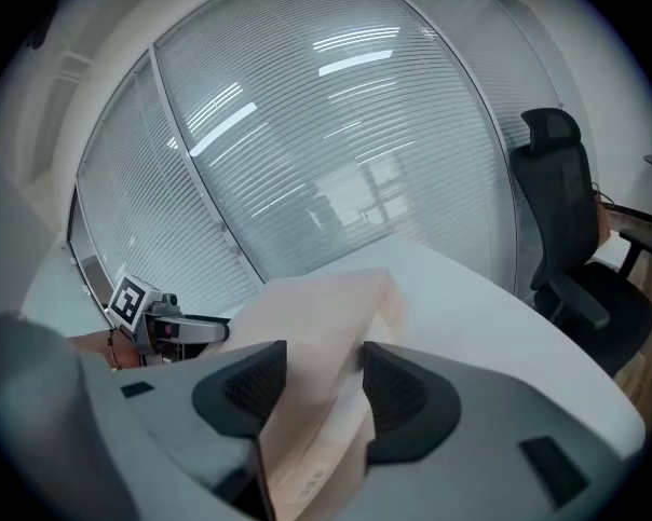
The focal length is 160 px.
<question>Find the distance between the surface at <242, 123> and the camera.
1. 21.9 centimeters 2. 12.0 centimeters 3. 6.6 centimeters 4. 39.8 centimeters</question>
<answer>4.</answer>
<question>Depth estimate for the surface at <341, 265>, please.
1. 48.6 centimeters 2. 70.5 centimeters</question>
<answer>1.</answer>
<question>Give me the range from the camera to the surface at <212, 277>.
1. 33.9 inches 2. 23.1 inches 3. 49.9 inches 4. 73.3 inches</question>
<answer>2.</answer>
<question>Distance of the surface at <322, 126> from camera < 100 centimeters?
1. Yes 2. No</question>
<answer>1.</answer>
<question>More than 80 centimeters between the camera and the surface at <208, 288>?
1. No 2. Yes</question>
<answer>1.</answer>
